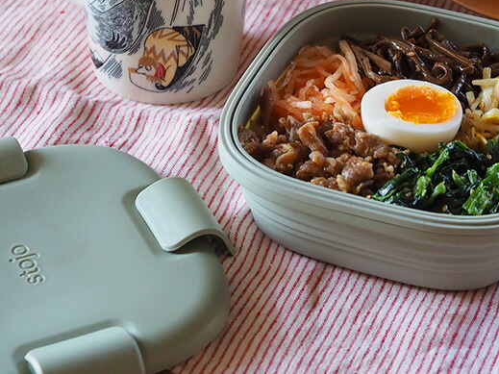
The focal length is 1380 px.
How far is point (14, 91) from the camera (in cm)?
69.6
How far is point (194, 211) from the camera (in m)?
0.608
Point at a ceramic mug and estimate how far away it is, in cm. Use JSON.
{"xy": [156, 1], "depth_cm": 65.4}
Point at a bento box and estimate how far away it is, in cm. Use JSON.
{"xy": [397, 224], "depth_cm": 57.7}
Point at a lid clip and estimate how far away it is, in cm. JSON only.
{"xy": [89, 355], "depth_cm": 54.2}
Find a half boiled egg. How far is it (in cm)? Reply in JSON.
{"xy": [411, 113], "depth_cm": 65.8}
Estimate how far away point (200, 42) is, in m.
0.681
